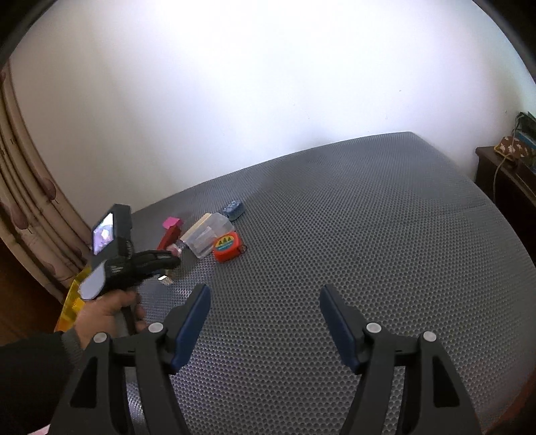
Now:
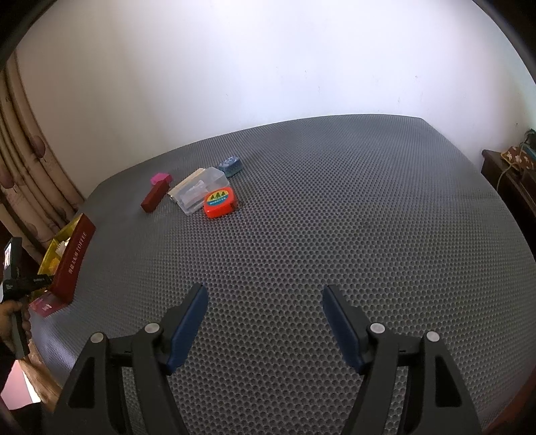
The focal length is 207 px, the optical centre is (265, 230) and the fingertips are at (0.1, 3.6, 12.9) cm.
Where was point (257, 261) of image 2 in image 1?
[262, 298]
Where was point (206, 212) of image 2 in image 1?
[216, 256]
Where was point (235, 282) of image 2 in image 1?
[244, 317]
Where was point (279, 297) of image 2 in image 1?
[286, 327]
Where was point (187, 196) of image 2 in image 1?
[197, 241]
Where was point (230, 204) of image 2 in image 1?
[236, 249]
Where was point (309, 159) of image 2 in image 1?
[305, 193]
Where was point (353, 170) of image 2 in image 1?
[347, 197]
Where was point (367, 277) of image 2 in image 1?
[365, 300]
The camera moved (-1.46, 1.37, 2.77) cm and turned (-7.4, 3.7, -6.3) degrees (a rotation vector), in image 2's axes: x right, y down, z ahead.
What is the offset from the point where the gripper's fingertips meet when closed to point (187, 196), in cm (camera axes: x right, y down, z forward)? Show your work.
In image 1: (197, 241)
Lens distortion: too large to triangulate
Estimated depth ~ 28.1 cm
Right of the camera ~ -11.3 cm
Down from the camera ~ -4.9 cm
From the fingertips = (right, down, depth) - fingertips = (-11.3, -4.9, 28.1) - (0.1, 3.6, 12.9) = (-11.4, -8.5, 15.2) cm
Would closing now pinch that exact spot? no
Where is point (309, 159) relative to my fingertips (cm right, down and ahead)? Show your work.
In image 1: (305, 193)
Lens distortion: too large to triangulate
Estimated depth ~ 30.4 cm
Right of the camera ~ 7.0 cm
Down from the camera ~ -11.0 cm
From the fingertips = (right, down, depth) - fingertips = (7.0, -11.0, 30.4) - (0.1, 3.6, 12.9) = (6.9, -14.6, 17.5) cm
Would closing now pinch that exact spot? no
